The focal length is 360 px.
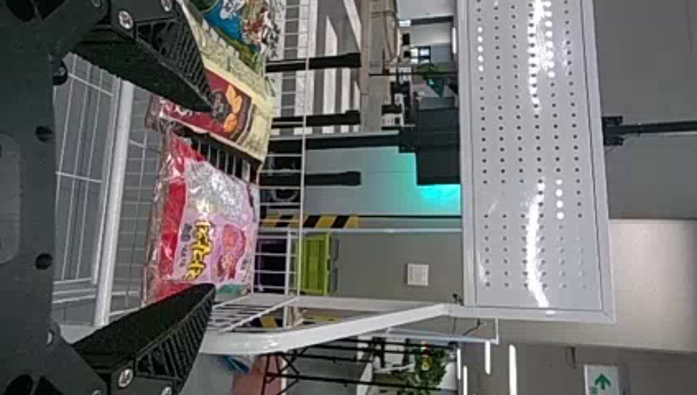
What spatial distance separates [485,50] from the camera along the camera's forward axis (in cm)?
53.6

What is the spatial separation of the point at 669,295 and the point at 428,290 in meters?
1.242

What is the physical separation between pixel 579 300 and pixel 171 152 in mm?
519

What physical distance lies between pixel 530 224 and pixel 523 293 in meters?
0.094

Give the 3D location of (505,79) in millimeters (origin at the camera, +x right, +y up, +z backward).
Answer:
(223, 171, -523)

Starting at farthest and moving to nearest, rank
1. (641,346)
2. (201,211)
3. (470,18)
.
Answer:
(641,346) > (470,18) > (201,211)

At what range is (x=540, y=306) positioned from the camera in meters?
0.472

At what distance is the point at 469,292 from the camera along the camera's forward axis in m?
0.490

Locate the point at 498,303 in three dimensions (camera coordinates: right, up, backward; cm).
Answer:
(19.7, -14.6, -48.2)

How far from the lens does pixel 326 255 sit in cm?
187.7

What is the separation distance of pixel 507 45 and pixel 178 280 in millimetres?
539

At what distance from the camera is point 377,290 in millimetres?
2150

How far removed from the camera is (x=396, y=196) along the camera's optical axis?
2.217 metres

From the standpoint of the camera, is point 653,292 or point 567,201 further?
point 653,292

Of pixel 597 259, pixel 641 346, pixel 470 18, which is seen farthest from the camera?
pixel 641 346

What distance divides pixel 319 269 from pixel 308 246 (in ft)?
0.450

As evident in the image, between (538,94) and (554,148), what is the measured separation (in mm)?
83

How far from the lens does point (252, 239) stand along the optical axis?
1.591 feet

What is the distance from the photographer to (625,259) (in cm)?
190.9

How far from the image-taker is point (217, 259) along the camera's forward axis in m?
0.402

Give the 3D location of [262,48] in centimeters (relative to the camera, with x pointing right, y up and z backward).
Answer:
(-14.0, 22.4, -54.1)

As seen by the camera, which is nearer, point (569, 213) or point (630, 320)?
point (569, 213)
